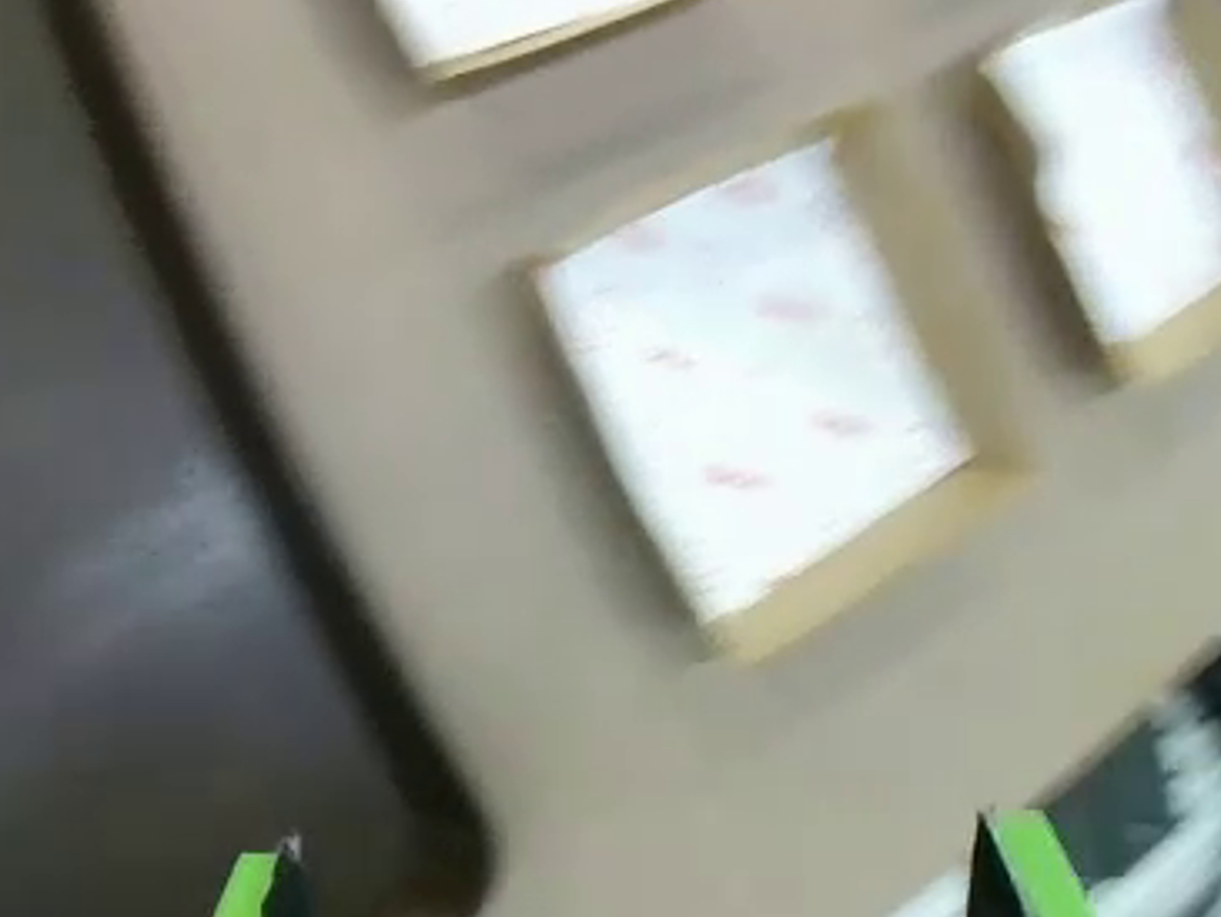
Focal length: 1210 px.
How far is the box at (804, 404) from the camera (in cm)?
41.7
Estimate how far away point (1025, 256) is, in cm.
46.6
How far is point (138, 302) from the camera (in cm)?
33.2
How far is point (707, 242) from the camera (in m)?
0.41
